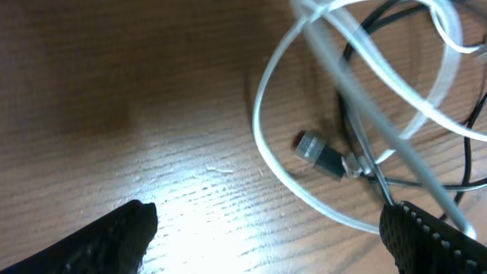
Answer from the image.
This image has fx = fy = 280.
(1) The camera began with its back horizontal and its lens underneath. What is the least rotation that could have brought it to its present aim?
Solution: 20°
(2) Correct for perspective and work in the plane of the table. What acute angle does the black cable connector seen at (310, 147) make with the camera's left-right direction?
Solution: 33°
